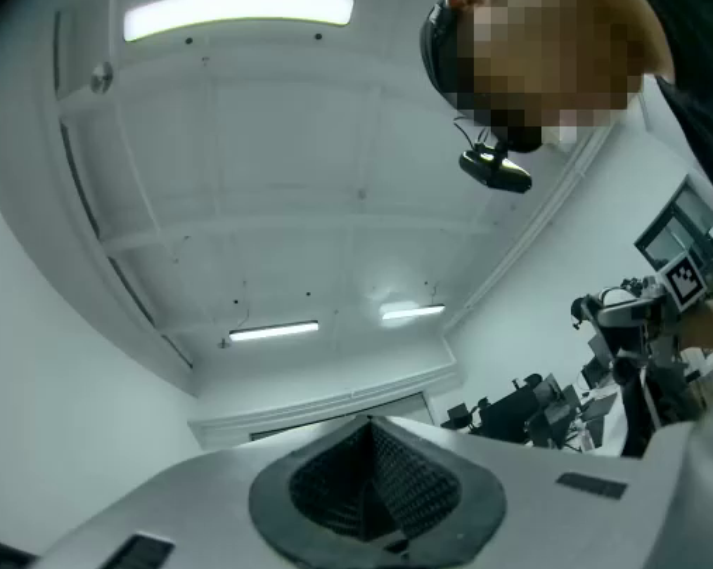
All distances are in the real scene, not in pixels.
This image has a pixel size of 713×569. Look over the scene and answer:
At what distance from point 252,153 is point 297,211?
0.746m

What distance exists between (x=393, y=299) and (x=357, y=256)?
1.354m

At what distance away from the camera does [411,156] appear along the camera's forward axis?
2.237 meters

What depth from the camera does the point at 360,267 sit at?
3.265 meters

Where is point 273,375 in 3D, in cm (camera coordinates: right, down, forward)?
(-161.3, 170.8, 369.6)

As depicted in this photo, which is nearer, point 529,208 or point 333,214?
point 333,214

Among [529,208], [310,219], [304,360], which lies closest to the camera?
[310,219]

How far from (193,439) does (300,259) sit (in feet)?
11.352

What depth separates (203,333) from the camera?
126.74 inches

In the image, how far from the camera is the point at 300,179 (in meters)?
2.132

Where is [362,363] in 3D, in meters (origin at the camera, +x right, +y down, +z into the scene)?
(0.104, 1.612, 4.139)

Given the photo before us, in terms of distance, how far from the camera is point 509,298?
3.400 meters

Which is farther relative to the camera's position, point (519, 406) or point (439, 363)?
point (439, 363)

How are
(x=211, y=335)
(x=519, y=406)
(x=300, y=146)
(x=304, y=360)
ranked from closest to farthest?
1. (x=519, y=406)
2. (x=300, y=146)
3. (x=211, y=335)
4. (x=304, y=360)

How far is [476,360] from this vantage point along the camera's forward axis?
4.032 m

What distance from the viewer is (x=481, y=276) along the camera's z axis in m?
3.905

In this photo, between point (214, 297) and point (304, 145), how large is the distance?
233.6 centimetres

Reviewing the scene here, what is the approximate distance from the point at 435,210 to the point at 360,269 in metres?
1.398

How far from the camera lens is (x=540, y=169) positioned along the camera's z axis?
2555 mm

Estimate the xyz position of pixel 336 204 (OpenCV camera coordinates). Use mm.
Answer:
(-233, -938, 2447)

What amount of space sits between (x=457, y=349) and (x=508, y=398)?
11.561ft

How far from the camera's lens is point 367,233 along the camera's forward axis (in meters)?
2.871

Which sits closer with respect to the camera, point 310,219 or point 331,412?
point 310,219
